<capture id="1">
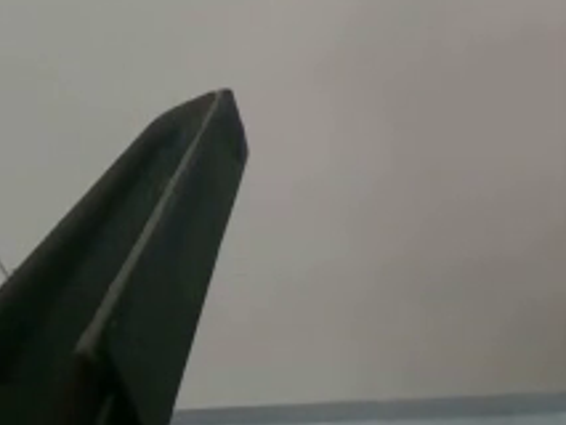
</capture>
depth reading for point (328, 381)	692 millimetres.
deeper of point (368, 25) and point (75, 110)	Point (75, 110).
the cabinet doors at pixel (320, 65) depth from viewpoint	468 millimetres.
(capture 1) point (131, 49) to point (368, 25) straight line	127 millimetres.
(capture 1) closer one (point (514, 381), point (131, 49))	Point (131, 49).
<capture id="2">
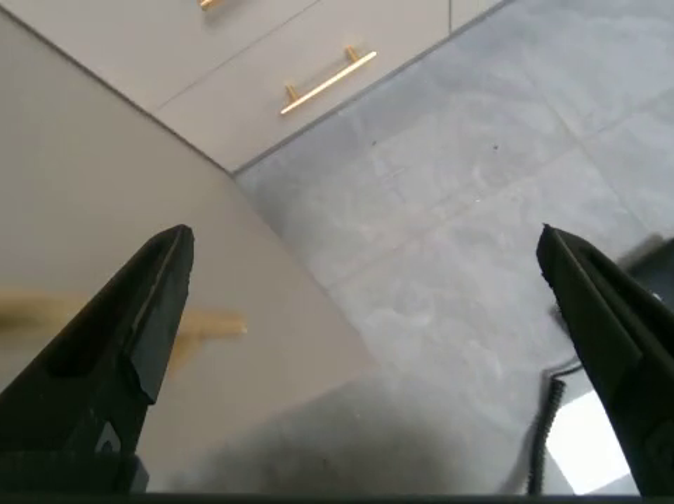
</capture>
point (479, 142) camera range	744 millimetres.
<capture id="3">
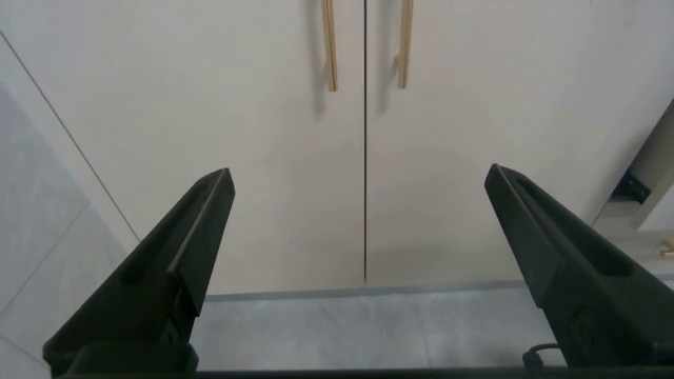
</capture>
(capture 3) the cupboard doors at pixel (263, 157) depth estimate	535 millimetres.
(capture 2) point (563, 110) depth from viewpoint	720 millimetres.
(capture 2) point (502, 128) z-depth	735 millimetres.
